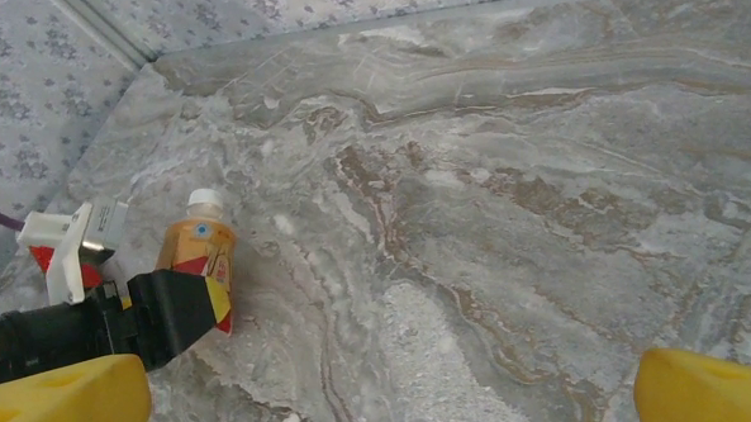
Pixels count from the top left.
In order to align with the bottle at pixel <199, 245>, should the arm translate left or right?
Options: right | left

left

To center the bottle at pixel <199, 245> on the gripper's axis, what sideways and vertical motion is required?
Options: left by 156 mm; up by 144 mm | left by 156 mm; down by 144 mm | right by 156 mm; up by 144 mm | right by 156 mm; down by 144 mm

left by 156 mm; down by 144 mm

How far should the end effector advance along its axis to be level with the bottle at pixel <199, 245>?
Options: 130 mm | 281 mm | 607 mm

281 mm

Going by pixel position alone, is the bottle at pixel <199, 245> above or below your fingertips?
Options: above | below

above

